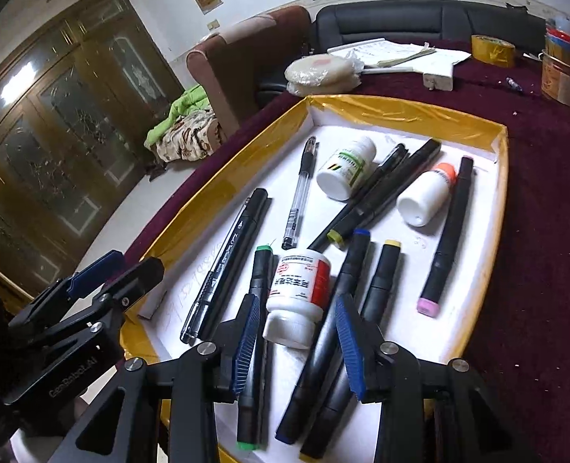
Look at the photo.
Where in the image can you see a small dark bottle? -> I can't see the small dark bottle here.
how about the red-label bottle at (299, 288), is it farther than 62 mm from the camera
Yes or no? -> yes
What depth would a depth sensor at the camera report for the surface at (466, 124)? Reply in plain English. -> The picture puts the surface at (466, 124) at a depth of 163 mm.
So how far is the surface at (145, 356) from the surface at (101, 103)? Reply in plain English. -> distance from the surface at (145, 356) to the surface at (101, 103) is roughly 3091 mm
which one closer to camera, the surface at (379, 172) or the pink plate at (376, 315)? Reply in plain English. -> This photo doesn't show any pink plate.
